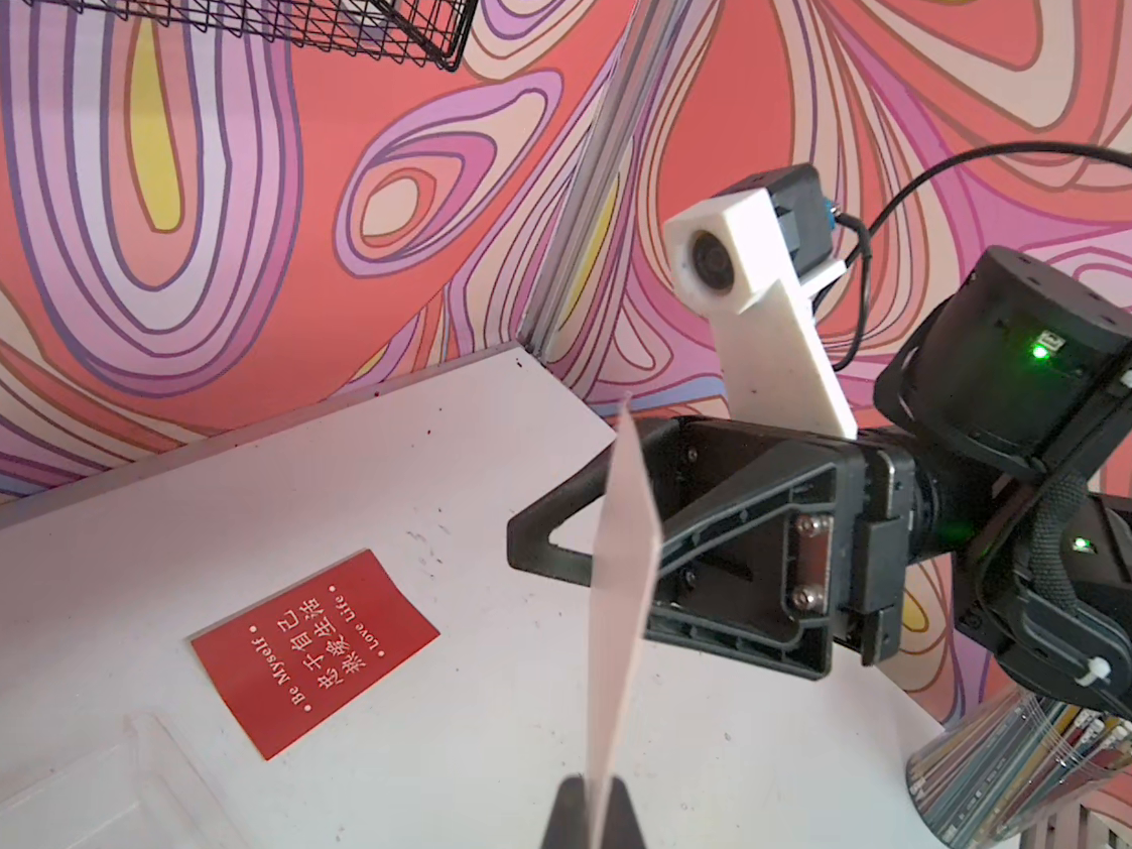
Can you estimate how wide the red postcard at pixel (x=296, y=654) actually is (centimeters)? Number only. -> 9.2
